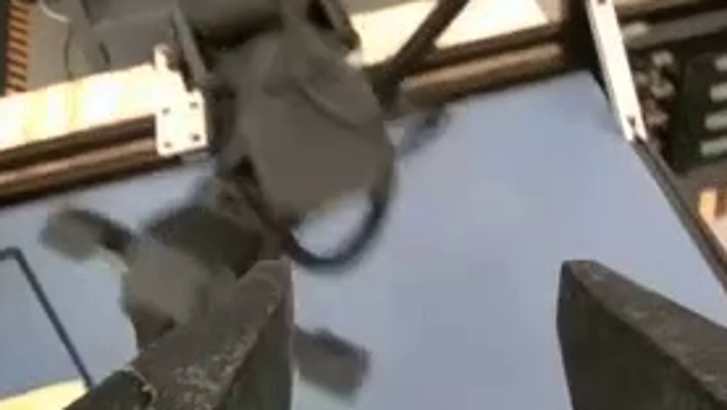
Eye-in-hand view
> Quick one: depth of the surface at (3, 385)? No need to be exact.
28 inches.
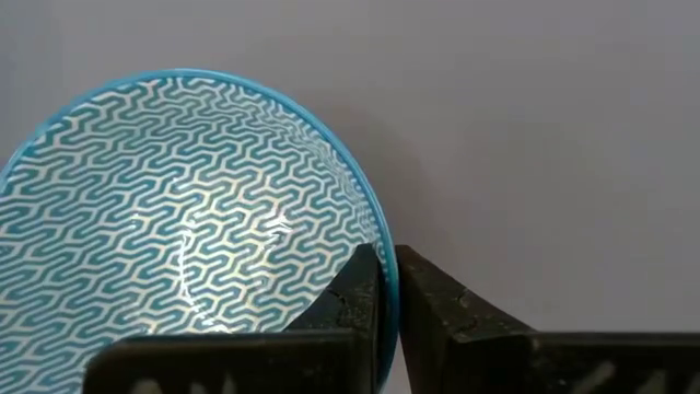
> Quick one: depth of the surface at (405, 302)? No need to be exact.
3 inches.
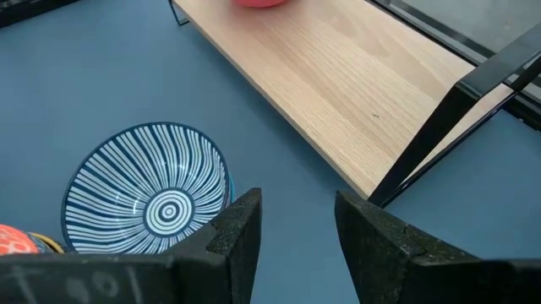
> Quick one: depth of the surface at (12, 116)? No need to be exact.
14 inches.
